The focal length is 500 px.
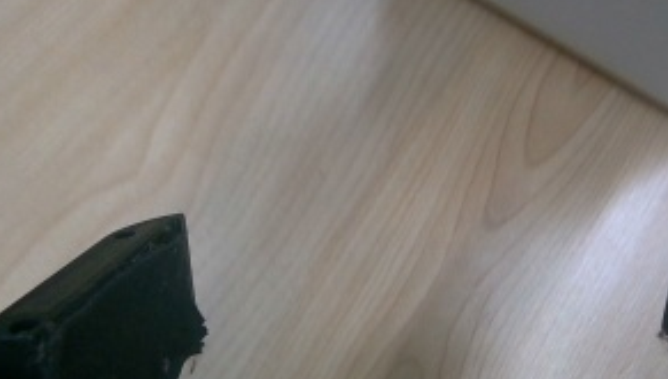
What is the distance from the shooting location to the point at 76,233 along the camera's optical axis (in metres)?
0.183

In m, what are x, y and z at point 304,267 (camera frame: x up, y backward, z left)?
(-0.027, -0.172, 0.010)

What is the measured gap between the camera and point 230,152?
0.188 m

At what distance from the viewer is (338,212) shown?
0.582 feet

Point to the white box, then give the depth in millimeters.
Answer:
(657,14), 152 millimeters

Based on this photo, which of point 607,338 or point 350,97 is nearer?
point 607,338

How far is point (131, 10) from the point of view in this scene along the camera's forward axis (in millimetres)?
210

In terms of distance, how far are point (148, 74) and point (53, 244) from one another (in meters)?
0.071

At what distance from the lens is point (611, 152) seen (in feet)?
0.579

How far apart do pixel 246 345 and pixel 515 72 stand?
5.53 inches

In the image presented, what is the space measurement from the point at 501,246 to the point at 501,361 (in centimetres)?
3.9

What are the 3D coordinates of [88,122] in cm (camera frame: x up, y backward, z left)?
(2.4, -19.6, 9.0)

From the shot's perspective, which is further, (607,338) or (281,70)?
(281,70)

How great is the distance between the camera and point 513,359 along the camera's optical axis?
15.7 centimetres

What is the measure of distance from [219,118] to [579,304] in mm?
145

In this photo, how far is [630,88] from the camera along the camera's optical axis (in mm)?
184

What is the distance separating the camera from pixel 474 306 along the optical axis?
163 millimetres
